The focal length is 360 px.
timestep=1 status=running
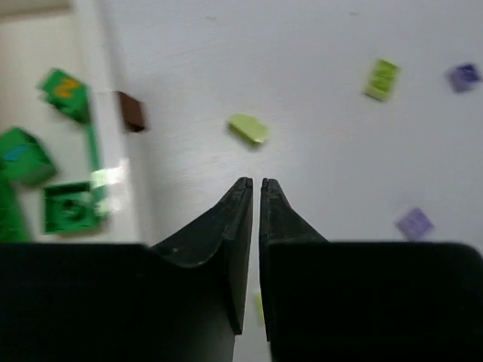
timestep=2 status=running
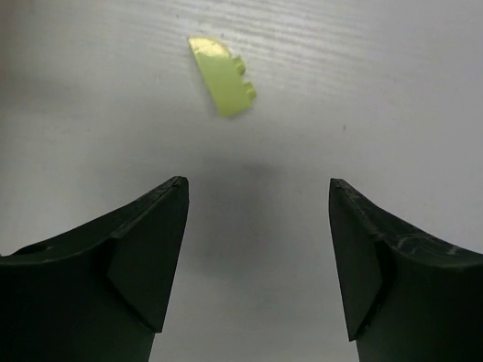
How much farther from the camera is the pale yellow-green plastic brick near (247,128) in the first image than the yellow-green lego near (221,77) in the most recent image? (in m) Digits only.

0.227

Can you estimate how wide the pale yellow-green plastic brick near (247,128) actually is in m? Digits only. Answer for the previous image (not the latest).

0.029

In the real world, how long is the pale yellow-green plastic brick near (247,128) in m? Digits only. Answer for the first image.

0.050

